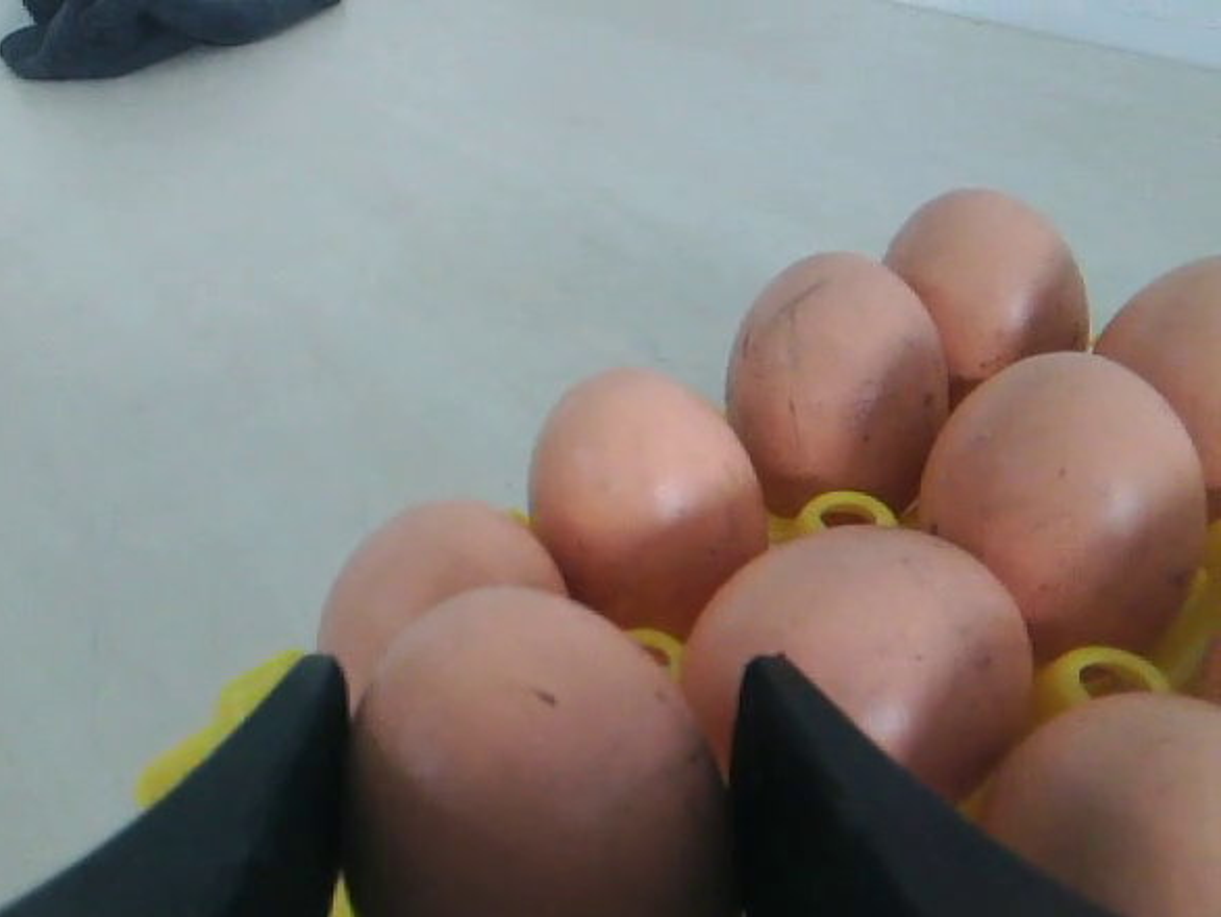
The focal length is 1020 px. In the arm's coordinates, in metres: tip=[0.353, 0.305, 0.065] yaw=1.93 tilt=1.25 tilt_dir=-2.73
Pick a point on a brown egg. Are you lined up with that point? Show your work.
Brown egg: pixel (536, 801)
Going straight down, the gripper lands at: (546, 728)
Gap right in the image ≈ 0.001 m
Gap up in the image ≈ -0.020 m
Image right, in the arm's axes = (cos(yaw), sin(yaw)) = (cos(1.93), sin(1.93)) = (-0.352, 0.936)
Image up, in the arm's axes = (-sin(yaw), cos(yaw)) = (-0.936, -0.352)
Move = gap right × image right + gap up × image up = 0.001 × (-0.352, 0.936) + (-0.020) × (-0.936, -0.352) = (0.018, 0.008) m
Target = tip + move = (0.353, 0.305) + (0.018, 0.008) = (0.371, 0.313) m
Distance to move = √(0.018² + 0.008²) = 0.01970 m
Lined up (within 0.02 m)? 0.01970 < 0.02, so yes
